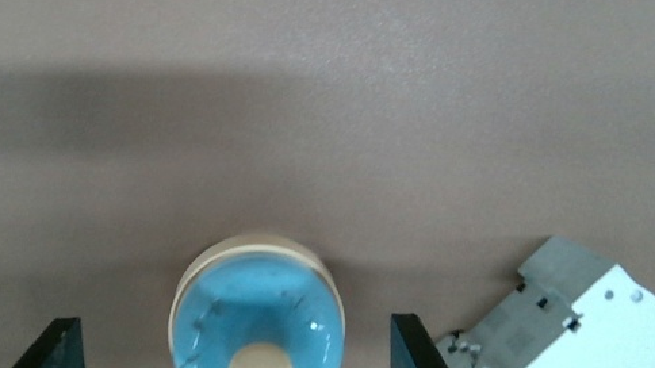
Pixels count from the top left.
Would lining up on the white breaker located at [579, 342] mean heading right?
Yes
